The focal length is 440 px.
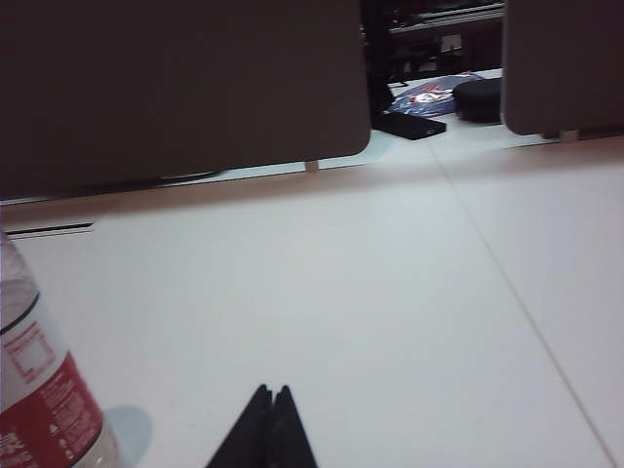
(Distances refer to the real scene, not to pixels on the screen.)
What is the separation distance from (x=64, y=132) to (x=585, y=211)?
2.423ft

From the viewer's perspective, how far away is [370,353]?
33.5 centimetres

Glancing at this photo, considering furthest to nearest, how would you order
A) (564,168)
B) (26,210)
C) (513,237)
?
(26,210)
(564,168)
(513,237)

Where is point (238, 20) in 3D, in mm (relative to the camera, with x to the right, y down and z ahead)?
(-107, -286, 602)

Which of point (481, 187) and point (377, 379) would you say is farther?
point (481, 187)

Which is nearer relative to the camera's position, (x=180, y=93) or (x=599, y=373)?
(x=599, y=373)

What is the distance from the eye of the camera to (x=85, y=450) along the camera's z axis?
245mm

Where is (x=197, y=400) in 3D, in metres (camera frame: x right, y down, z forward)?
(-0.086, 0.120, 0.319)

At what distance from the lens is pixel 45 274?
1.751 ft

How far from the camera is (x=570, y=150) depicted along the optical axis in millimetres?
641

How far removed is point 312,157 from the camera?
69.9 cm

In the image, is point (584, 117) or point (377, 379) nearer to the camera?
point (377, 379)

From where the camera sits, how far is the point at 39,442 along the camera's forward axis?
0.734 feet

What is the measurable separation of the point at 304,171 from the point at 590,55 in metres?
0.43

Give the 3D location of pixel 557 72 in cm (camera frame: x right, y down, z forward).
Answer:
(33.1, -22.1, 61.5)

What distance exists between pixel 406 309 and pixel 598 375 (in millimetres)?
140

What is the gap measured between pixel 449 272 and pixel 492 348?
0.338 feet

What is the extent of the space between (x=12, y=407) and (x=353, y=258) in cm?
31.4

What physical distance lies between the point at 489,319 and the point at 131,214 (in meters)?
0.53

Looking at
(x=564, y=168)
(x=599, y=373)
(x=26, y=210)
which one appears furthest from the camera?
(x=26, y=210)

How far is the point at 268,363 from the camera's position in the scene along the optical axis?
342 millimetres

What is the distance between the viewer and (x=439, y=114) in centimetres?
91.8

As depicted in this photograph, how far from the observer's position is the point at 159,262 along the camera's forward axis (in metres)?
0.52
